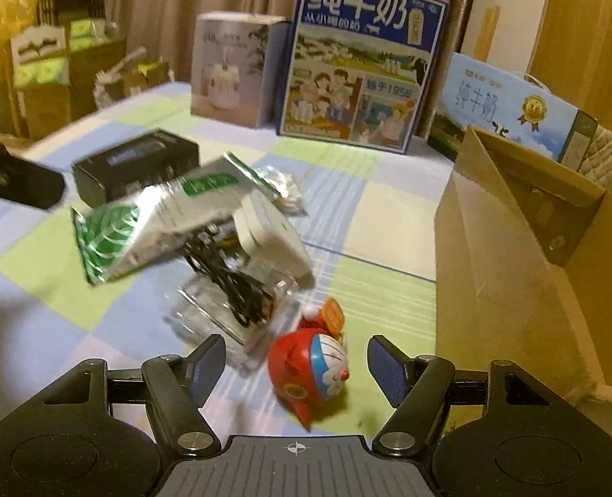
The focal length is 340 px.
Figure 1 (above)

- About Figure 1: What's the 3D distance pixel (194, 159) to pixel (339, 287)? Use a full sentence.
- In the real scene, pixel (194, 159) and pixel (339, 287) are separated by 218 millimeters, point to point.
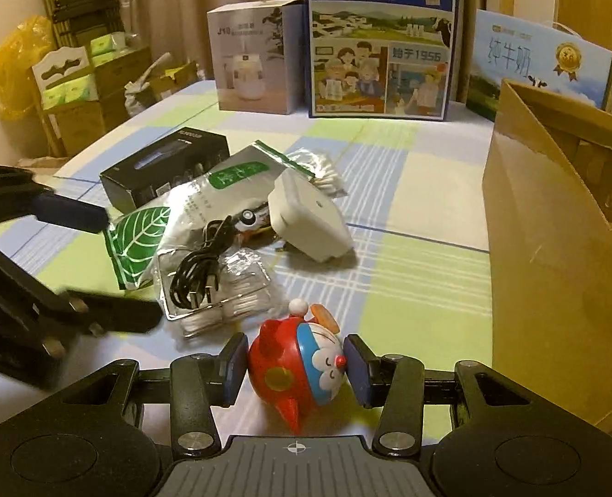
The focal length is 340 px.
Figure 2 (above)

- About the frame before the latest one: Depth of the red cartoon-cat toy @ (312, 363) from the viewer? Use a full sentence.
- The z-distance from the camera to the red cartoon-cat toy @ (312, 363) is 171 millimeters.
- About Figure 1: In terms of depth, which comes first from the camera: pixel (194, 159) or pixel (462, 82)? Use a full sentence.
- Out of pixel (194, 159) and pixel (462, 82), closest to the camera is pixel (194, 159).
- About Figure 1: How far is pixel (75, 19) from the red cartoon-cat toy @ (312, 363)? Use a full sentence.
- The red cartoon-cat toy @ (312, 363) lies at a distance from pixel (75, 19) of about 2049 millimeters.
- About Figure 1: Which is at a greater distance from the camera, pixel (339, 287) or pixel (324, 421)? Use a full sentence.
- Measured from the camera, the farther of pixel (339, 287) and pixel (324, 421) is pixel (339, 287).
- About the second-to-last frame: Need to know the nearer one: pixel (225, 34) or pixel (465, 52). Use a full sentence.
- Comparing pixel (225, 34) with pixel (465, 52), the nearer to the camera is pixel (225, 34).
